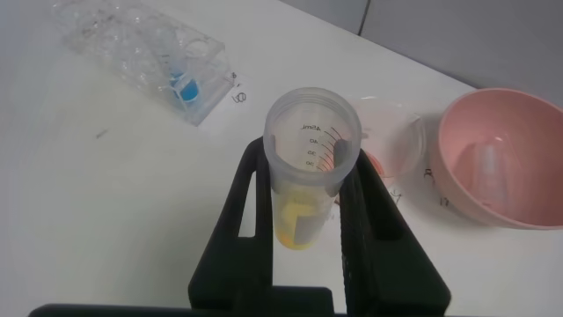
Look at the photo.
So how far is the surface at (388, 114) from the surface at (99, 224)?
(A) 38 cm (B) 54 cm (C) 26 cm
(A)
Guess how far the surface at (474, 149) is from the lens.
(A) 18 cm (B) 34 cm
(B)
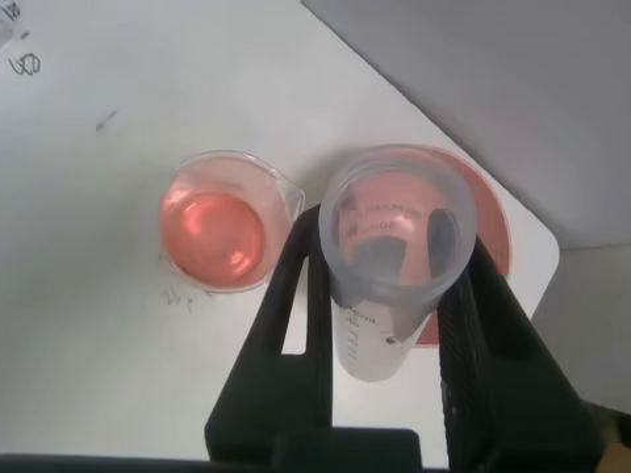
So how far is the surface at (66, 212) from the surface at (338, 25)?
(A) 8 cm (B) 27 cm (C) 15 cm (D) 49 cm
(B)
Guess how far the surface at (337, 19) is from the lens.
(A) 61 cm (B) 37 cm (C) 14 cm (D) 23 cm
(B)
